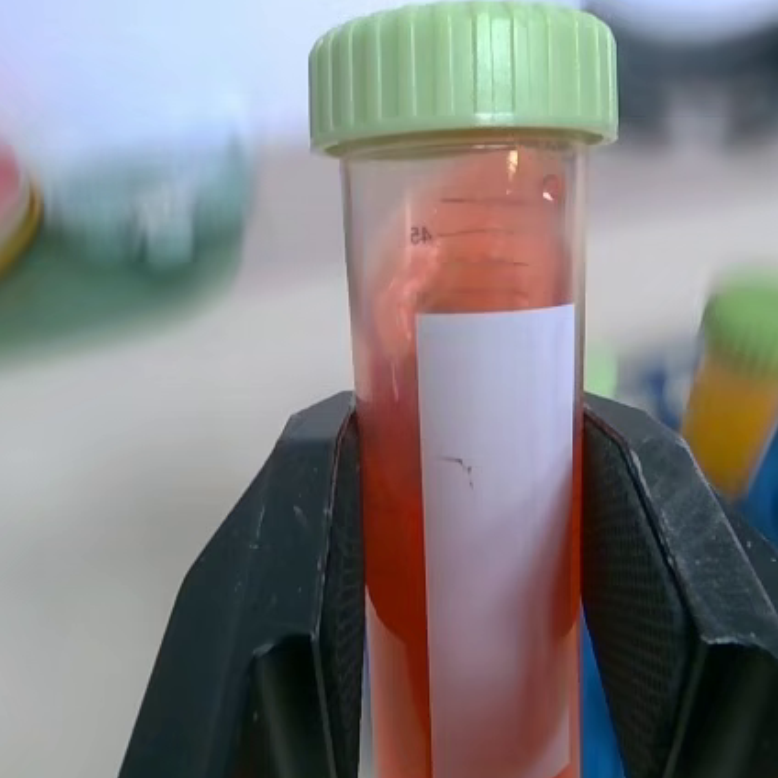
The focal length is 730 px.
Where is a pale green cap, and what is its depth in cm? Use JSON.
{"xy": [443, 66], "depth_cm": 6.8}
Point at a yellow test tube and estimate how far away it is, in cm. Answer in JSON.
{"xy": [766, 318], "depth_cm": 21.1}
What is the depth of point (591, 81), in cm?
7.3
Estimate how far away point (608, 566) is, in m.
0.077
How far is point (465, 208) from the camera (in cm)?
7.4
